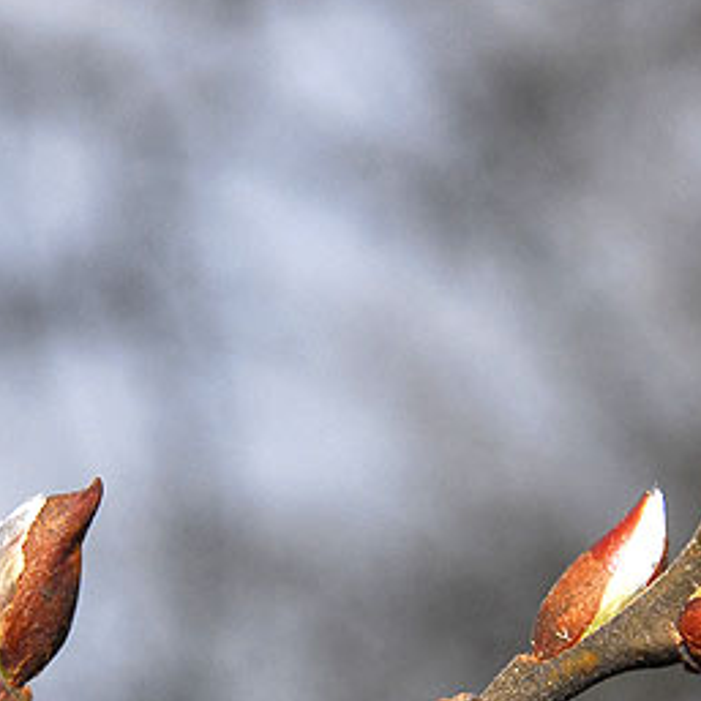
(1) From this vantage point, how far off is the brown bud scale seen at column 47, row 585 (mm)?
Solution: It's 138 millimeters away.
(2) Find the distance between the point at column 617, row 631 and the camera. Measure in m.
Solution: The camera is 0.135 meters from the point at column 617, row 631.
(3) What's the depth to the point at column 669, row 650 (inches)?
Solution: About 5.2 inches.
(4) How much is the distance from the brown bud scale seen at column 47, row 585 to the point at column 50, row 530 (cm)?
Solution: Around 0.3 centimeters.
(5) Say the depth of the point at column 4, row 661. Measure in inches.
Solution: I'd estimate 5.5 inches.
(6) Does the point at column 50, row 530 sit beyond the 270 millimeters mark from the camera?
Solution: Nope
